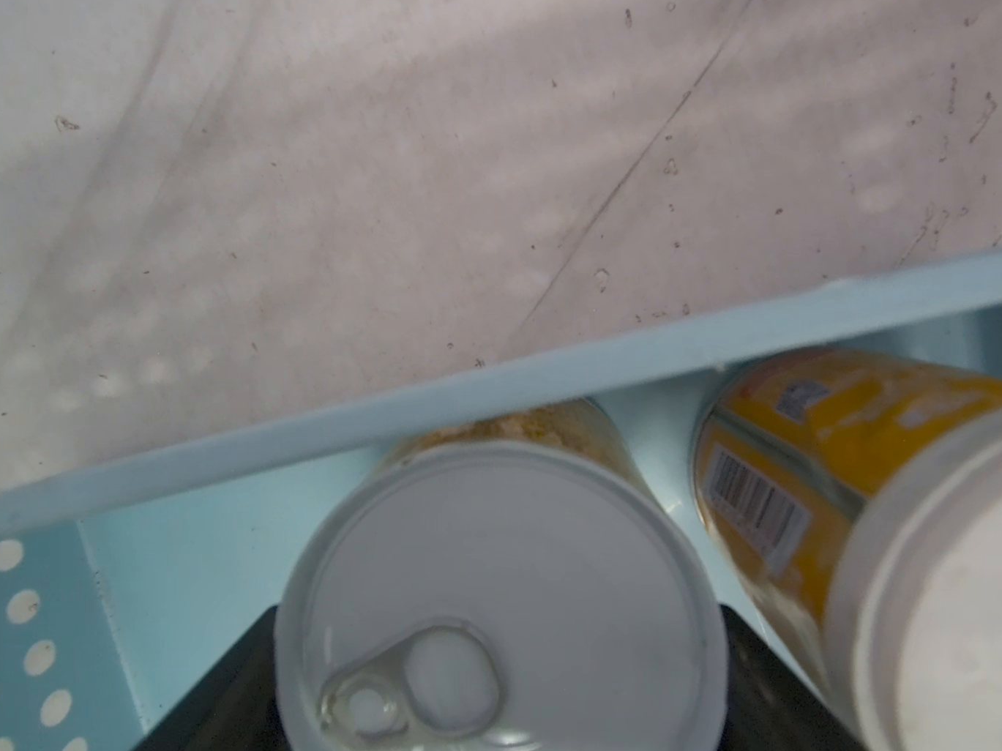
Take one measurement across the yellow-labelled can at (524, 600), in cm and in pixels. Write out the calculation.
Physical size ≈ 6.8 cm
Edges: (282, 600), (716, 600)
Size in the image = 716 − 282 = 434 px
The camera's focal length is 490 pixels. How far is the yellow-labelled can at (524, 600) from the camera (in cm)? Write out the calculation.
Distance = focal length × physical size ÷ size in the image = 490 × 6.8 ÷ 434 = 7.7 cm
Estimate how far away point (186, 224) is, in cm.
14.5
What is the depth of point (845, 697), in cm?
7.2
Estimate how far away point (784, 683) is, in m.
0.08
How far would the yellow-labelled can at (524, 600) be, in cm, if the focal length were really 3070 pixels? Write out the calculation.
Distance = focal length × physical size ÷ size in the image = 3070 × 6.8 ÷ 434 = 48.1 cm
